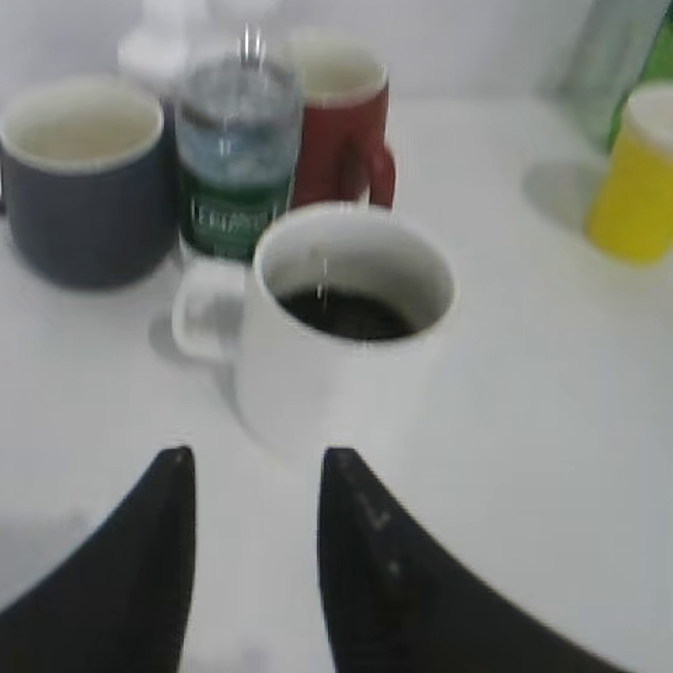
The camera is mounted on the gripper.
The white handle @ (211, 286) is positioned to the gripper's left.
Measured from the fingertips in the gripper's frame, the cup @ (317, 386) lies 2.6 cm right, 4.8 cm down and 13.5 cm forward.
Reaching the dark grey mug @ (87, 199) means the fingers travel 7.6 cm left, 0.6 cm up and 21.8 cm forward.
